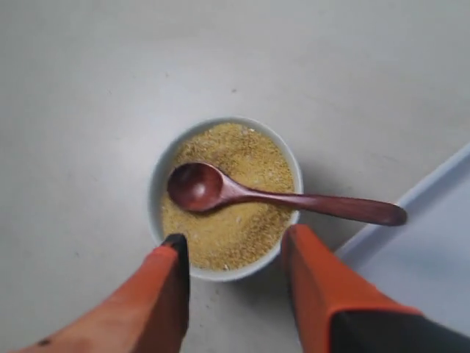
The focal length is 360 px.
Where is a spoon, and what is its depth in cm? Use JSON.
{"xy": [294, 199], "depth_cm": 24.4}
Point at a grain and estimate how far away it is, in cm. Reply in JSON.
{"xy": [250, 157], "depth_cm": 28.1}
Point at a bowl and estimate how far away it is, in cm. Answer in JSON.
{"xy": [157, 184], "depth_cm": 29.0}
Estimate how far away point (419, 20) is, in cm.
32.2
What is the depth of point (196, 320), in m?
0.299
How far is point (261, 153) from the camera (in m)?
0.279
